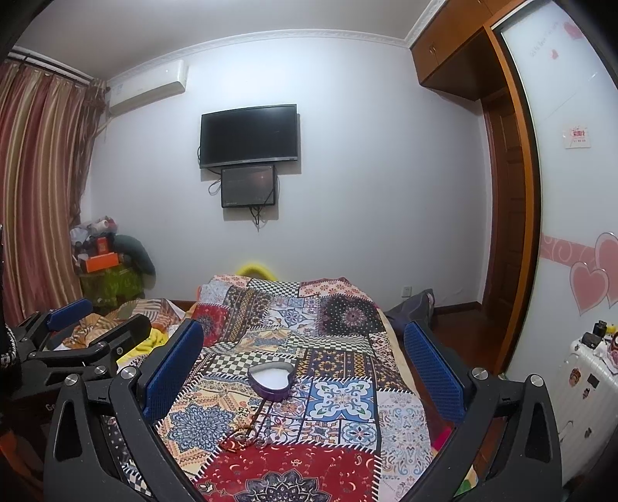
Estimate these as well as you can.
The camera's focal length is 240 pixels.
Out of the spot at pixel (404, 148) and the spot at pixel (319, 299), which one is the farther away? The spot at pixel (404, 148)
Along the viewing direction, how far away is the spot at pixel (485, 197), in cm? 166 centimetres
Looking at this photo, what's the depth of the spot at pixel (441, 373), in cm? 7 centimetres
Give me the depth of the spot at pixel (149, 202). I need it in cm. 166 centimetres
